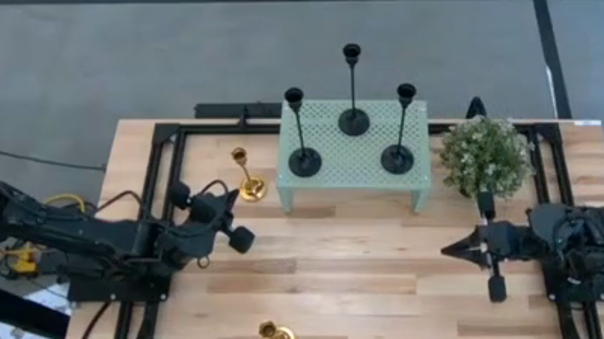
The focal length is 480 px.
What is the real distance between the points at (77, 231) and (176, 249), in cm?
17.7
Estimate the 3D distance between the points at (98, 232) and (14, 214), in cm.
12.6
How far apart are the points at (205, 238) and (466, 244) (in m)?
0.48
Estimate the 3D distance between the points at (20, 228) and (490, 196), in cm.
78.7
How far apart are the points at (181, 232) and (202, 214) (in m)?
0.07
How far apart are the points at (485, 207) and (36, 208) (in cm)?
75.4
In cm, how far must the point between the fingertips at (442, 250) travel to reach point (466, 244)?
4.5
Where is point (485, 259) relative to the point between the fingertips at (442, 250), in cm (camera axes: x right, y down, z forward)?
6.6, 1.0, -4.4
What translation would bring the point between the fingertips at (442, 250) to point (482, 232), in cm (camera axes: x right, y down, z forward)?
6.4, -3.5, -3.4
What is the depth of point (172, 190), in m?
0.92
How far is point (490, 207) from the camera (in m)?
0.84
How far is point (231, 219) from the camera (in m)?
0.93
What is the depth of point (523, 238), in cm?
80.1
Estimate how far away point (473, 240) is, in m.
0.83
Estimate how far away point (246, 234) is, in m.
0.91
